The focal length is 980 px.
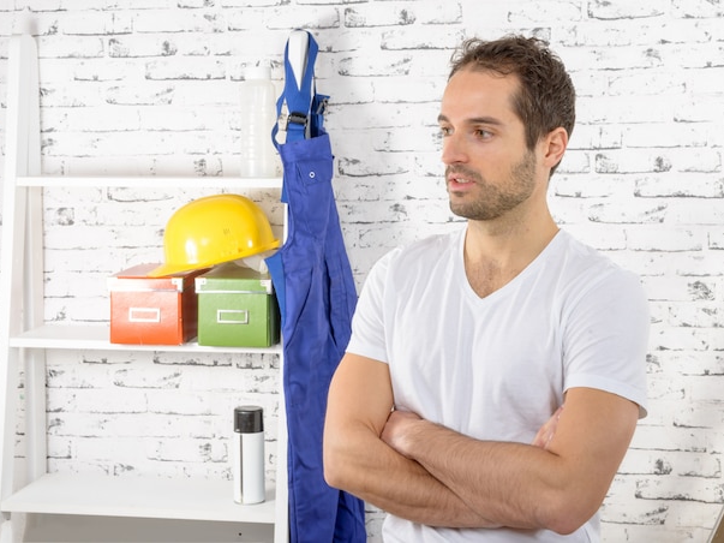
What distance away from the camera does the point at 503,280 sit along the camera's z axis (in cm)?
187

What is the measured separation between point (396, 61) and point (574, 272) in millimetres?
1489

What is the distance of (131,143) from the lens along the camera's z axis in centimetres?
324

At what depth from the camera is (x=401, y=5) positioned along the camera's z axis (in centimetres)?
310

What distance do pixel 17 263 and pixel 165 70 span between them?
2.56 ft

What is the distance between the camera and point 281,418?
296 cm

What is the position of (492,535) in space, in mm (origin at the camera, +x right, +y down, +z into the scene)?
(234, 471, 1756)

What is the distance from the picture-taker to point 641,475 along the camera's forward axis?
316 centimetres

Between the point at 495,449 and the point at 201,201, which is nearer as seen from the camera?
the point at 495,449

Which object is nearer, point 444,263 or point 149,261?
point 444,263

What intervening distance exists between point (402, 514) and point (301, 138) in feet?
4.63

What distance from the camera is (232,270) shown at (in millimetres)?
3052

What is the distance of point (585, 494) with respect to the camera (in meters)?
1.67

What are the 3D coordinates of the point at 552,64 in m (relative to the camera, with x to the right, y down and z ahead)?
(0.38, -0.41, 1.93)

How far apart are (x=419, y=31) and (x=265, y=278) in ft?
3.04

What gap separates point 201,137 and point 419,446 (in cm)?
174

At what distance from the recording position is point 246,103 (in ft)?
10.1

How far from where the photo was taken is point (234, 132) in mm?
3192

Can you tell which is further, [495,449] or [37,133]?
[37,133]

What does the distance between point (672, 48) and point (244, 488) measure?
1882 mm

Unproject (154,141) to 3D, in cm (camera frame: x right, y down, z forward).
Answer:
(-68, -43, 323)
